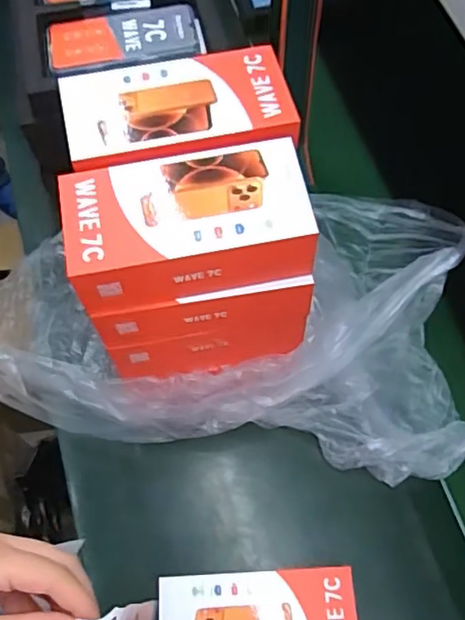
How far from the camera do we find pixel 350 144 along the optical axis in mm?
976

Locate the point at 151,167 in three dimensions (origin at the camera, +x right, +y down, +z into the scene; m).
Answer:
(-0.061, -0.105, 0.460)

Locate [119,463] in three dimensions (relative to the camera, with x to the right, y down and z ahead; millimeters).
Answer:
(-126, 172, 629)

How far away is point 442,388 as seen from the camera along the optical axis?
658mm

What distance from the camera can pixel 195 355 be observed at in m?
0.550

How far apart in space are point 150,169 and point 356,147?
0.597 meters

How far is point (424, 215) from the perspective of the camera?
68.4 cm

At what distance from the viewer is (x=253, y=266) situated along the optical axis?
0.447 meters

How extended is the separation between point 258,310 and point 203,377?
0.117 meters

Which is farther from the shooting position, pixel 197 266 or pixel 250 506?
pixel 250 506

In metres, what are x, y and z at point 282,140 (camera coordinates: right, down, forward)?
(0.039, -0.126, 0.464)

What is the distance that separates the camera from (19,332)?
708mm

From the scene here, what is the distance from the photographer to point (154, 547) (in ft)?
1.905

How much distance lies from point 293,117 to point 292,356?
0.215m

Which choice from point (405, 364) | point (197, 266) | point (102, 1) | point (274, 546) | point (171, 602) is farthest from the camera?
point (102, 1)

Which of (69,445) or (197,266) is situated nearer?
(197,266)

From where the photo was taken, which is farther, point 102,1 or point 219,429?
point 102,1

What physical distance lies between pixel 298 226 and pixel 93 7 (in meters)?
0.481

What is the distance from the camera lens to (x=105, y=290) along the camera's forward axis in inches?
17.27

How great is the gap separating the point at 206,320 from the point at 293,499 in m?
0.242

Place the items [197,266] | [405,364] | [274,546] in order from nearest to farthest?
[197,266], [274,546], [405,364]

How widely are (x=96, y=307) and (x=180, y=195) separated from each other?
10.6 cm

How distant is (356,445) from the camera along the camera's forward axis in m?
0.592
